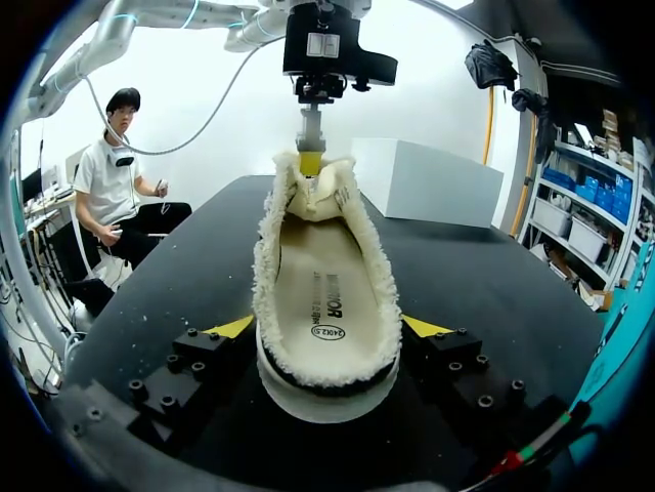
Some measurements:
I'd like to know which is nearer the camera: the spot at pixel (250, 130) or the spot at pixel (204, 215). the spot at pixel (204, 215)
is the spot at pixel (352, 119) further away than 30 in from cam yes
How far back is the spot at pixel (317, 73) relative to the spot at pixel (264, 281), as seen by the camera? 2.2 in
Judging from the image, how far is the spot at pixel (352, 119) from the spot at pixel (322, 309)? 58.2 in
